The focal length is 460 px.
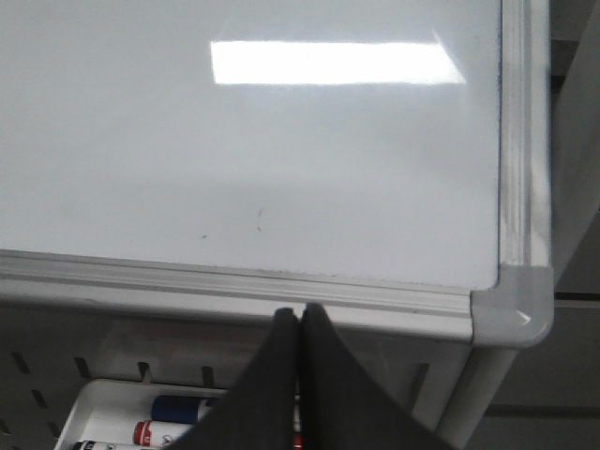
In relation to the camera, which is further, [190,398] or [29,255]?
[190,398]

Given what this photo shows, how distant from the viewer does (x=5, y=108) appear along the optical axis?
0.20m

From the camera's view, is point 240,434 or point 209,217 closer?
point 240,434

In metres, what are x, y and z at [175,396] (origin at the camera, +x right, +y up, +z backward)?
(-0.085, -0.121, -0.309)

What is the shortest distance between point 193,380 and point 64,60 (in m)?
0.20

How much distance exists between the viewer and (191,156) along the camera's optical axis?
0.20 m

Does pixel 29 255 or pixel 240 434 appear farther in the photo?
pixel 29 255

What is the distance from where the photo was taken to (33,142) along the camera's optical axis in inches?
7.82

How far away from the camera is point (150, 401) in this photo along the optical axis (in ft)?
1.01

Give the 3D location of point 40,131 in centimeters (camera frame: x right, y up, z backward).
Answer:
(-11.3, 3.6, -19.9)

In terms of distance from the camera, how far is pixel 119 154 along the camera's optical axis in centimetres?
19.8

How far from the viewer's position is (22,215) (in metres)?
0.20

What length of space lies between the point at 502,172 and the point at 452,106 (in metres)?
0.04

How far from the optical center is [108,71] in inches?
7.96

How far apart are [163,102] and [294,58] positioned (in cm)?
6.0

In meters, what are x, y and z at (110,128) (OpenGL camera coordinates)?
(-0.083, 0.037, -0.199)

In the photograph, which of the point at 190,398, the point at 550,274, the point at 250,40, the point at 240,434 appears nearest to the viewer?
the point at 240,434

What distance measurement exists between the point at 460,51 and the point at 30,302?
20.8 centimetres

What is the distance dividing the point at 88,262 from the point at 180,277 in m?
0.04

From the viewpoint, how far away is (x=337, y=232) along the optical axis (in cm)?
19.4

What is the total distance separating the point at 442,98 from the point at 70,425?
0.28m

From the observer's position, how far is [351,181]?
196mm

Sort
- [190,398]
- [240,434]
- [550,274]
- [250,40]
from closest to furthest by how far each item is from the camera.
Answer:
[240,434], [550,274], [250,40], [190,398]
